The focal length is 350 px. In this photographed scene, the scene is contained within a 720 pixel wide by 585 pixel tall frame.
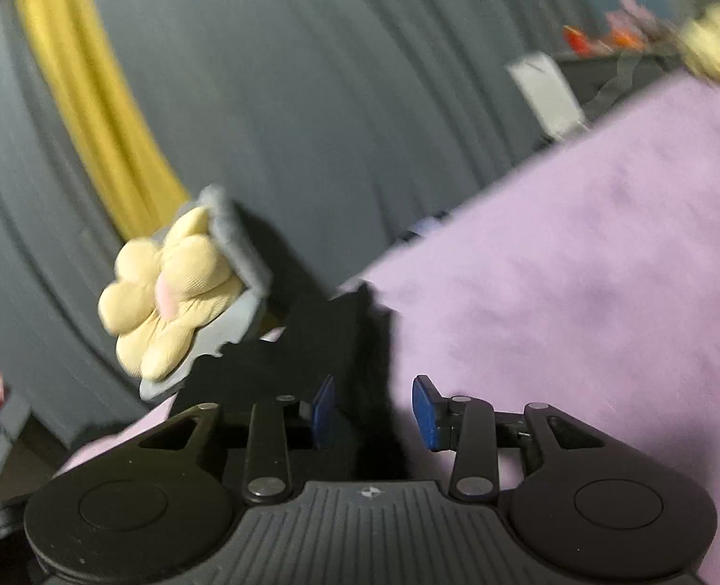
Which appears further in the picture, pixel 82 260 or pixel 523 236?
pixel 82 260

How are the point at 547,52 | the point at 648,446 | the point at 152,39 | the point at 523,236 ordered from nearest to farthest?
the point at 648,446 → the point at 523,236 → the point at 152,39 → the point at 547,52

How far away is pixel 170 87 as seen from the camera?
2.640ft

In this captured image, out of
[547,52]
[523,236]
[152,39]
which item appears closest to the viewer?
[523,236]

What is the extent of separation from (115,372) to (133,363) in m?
0.45

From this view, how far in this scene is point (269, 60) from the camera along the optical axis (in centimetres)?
80.7

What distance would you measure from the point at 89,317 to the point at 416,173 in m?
1.22

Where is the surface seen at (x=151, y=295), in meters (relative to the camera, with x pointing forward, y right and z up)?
(0.851, -0.576, -0.006)

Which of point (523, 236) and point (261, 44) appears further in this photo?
point (261, 44)

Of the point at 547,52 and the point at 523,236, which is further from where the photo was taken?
the point at 547,52

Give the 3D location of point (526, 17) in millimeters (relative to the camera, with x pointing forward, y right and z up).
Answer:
(794, 536, 911)

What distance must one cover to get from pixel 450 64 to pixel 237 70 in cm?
62.1

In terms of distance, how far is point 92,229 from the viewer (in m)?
0.86

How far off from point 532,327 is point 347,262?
884 mm

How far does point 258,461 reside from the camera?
64 mm

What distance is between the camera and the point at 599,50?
0.65m

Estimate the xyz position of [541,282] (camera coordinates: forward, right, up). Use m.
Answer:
(0.216, 0.122, 0.008)

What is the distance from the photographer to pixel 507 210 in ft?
1.07

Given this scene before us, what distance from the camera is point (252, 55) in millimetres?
793

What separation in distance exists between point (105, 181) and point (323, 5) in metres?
0.84

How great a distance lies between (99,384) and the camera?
3.560 feet

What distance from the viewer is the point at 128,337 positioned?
32.00 inches

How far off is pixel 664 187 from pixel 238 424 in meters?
0.32
